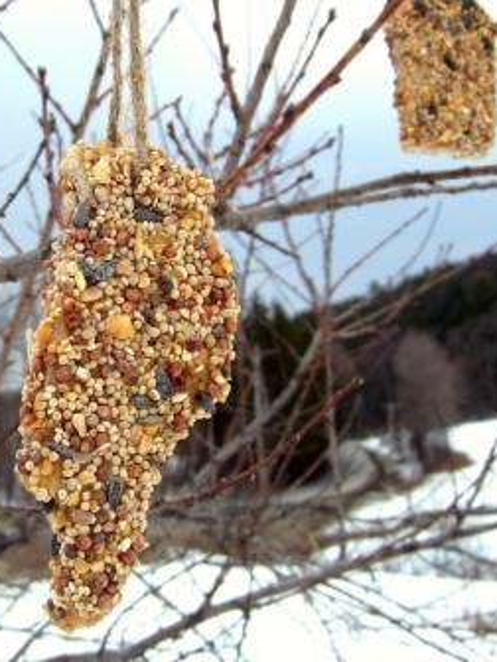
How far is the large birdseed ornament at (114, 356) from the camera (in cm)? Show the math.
Edges: (157, 150), (77, 629)
Real span ≈ 10.4 cm
Span in the image = √((157 - 77)² + (629 - 150)²) = 486 px
Focal length ≈ 910 px
Distance from the camera = focal length × real span / span in the image = 910 × 10.4 / 486 = 19.5 cm
